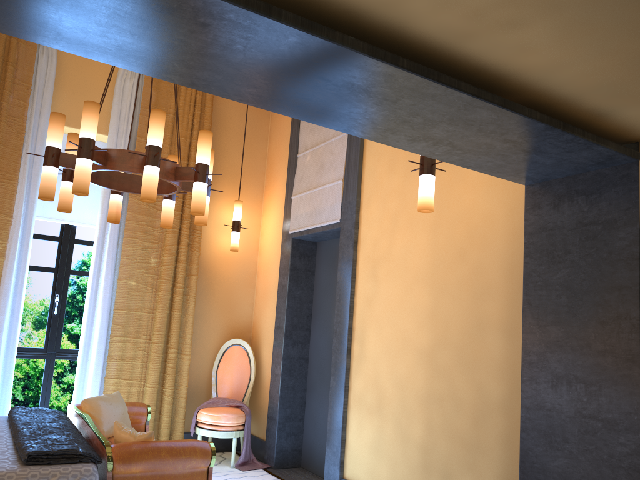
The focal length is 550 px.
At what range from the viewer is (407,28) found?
1.63 metres

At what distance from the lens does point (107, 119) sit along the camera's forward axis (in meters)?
5.36

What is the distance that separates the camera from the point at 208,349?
5690mm

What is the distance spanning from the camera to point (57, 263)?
5.25 metres

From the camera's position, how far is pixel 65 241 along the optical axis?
528 cm

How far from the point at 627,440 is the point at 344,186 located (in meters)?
2.96

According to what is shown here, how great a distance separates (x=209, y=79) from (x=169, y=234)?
3.68 m

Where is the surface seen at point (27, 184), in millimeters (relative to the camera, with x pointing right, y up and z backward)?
(-2565, 588, -4865)

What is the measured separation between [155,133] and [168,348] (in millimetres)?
2733

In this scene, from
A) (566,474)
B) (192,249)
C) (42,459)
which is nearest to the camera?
(566,474)

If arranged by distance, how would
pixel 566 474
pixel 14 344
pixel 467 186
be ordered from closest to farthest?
1. pixel 566 474
2. pixel 467 186
3. pixel 14 344

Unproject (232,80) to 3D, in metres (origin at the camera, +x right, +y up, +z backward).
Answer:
(-0.29, 0.57, -1.86)

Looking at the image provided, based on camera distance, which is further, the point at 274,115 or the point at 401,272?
the point at 274,115

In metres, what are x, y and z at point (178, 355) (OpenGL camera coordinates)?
(-1.37, -1.01, -5.38)

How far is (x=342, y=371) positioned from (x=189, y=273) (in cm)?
200

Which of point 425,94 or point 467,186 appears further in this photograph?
point 467,186

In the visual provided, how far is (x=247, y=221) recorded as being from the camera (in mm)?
6037

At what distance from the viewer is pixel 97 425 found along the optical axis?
3.52 m

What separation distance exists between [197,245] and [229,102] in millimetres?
1667

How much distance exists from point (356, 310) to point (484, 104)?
2.66 meters

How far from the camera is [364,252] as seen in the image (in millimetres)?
4384

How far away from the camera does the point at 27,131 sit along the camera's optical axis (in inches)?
192

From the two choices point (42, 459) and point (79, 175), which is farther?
point (79, 175)
